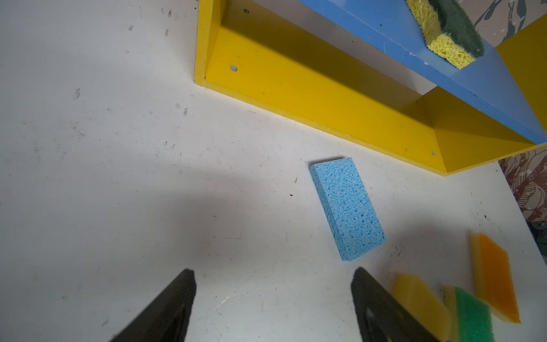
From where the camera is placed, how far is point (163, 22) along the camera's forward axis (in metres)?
0.260

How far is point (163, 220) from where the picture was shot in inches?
7.16

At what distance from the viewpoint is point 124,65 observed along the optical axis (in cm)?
21.9

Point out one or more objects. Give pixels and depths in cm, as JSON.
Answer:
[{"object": "blue sponge", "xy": [346, 207], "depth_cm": 25.6}]

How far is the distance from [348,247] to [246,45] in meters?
0.302

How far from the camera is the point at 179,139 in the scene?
0.704ft

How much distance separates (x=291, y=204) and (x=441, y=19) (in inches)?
9.93

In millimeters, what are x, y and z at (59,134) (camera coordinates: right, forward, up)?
(-193, 174, 28)

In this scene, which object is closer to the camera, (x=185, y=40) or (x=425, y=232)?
(x=185, y=40)

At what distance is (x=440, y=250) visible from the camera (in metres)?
0.323

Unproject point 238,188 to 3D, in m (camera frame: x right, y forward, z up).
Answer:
(-0.039, 0.222, -0.023)

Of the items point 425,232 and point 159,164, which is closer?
point 159,164

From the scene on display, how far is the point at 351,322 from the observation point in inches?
8.62

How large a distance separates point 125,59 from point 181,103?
77mm

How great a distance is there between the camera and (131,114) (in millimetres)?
204

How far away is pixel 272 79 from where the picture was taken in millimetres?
290

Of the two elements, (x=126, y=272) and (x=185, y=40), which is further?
(x=185, y=40)

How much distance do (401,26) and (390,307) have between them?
9.86 inches
